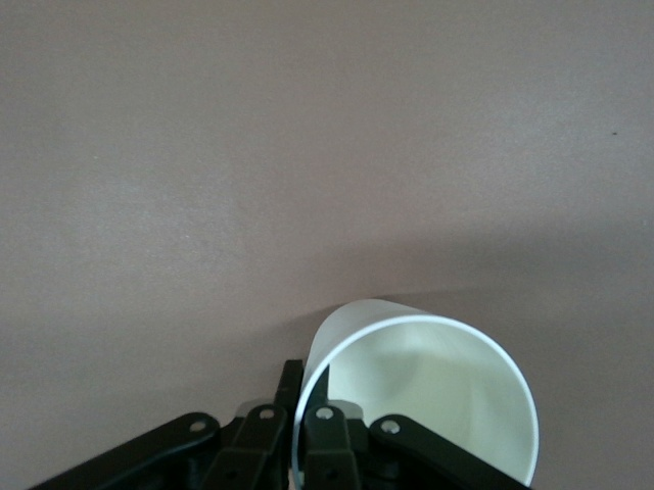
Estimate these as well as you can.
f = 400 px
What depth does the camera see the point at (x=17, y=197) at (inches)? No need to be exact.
8
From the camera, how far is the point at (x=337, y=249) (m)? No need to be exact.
0.21
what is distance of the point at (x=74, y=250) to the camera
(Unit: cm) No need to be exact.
21
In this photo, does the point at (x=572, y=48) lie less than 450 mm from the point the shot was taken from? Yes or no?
Yes
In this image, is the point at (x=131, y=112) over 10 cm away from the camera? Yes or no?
Yes
